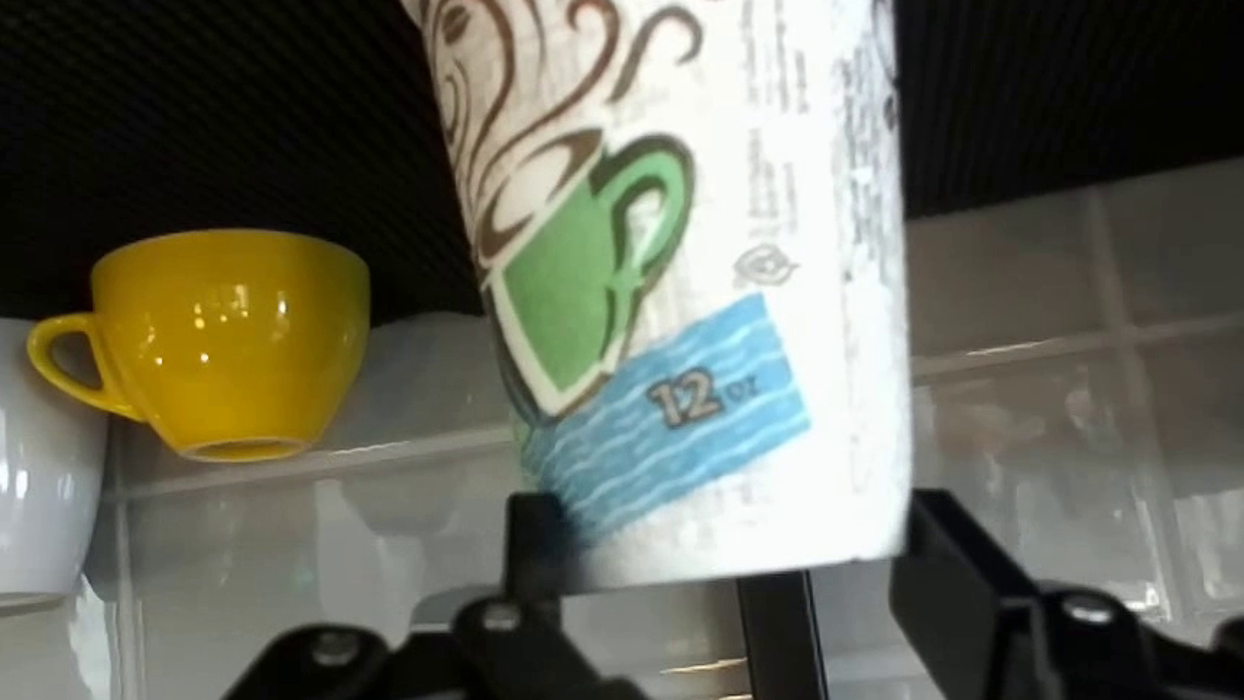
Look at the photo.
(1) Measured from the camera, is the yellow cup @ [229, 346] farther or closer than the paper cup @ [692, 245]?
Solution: farther
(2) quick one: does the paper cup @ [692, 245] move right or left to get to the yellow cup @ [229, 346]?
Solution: left
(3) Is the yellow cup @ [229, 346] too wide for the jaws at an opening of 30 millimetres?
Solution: yes
